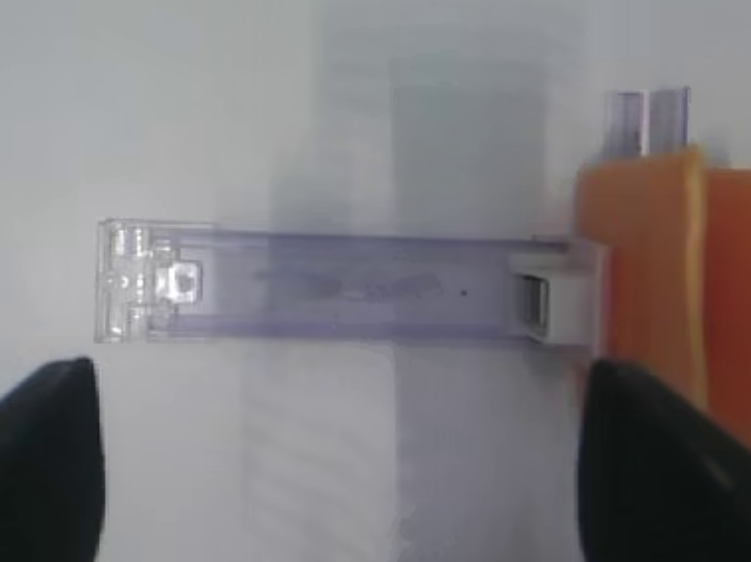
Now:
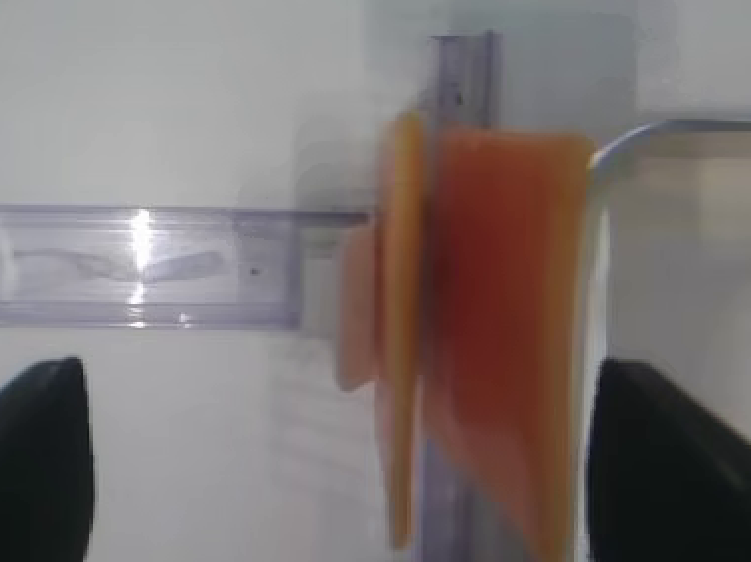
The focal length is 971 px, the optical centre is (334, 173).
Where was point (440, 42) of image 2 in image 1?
[622, 98]
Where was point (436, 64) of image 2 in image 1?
[618, 117]
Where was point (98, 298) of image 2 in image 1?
[334, 315]
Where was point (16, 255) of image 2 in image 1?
[261, 275]
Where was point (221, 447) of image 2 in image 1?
[435, 447]
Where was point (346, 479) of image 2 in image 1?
[543, 476]
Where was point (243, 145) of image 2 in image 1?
[460, 183]
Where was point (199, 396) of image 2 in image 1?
[417, 401]
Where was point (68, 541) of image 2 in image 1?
on the gripper
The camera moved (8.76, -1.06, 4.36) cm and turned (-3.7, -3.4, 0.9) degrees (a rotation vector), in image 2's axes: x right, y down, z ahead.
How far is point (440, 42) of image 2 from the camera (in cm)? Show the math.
Same point in image 1: (622, 98)
Lens distortion: small
With the camera's turn undone = (622, 98) rotated by (3.7, 3.4, -0.9) degrees = (687, 27)
Shift in x = 687 - 440 = 247 px
Pixels from centre = 687 - 334 = 353 px
Depth = (focal length * move right - pixels from centre * move ahead) / shift = (971 * 8.76 - 353 * 4.36) / 247 = (8505.96 - 1539.08) / 247 = 6966.88 / 247 = 28.2 cm
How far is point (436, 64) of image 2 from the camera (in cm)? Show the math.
Same point in image 1: (618, 117)
Lens distortion: small
With the camera's turn undone = (618, 117) rotated by (3.7, 3.4, -0.9) degrees = (682, 47)
Shift in x = 682 - 436 = 246 px
Pixels from centre = 682 - 334 = 348 px
Depth = (focal length * move right - pixels from centre * move ahead) / shift = (971 * 8.76 - 348 * 4.36) / 246 = (8505.96 - 1517.28) / 246 = 6988.68 / 246 = 28.4 cm
